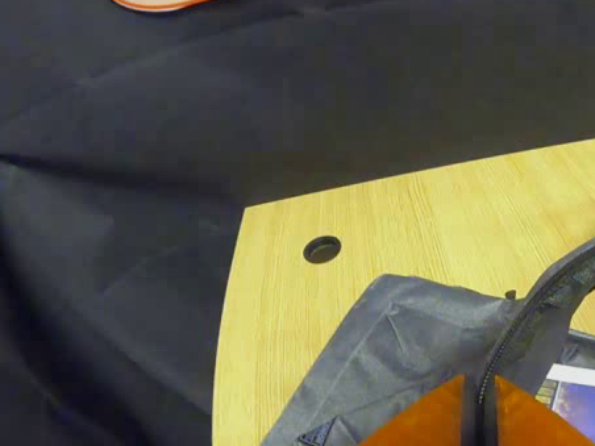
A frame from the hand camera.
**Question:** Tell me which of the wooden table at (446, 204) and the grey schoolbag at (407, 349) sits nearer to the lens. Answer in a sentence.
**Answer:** That's the grey schoolbag.

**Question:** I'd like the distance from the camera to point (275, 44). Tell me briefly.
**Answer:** About 0.480m from the camera.

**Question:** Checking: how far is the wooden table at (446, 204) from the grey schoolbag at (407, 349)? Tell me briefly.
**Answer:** Somewhere around 0.285m.

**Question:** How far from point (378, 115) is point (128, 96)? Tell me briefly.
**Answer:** Looks like 0.358m.

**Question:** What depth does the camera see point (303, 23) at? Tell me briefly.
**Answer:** About 0.458m.

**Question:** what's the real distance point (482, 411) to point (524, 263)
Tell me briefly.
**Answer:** Best guess: 0.410m.

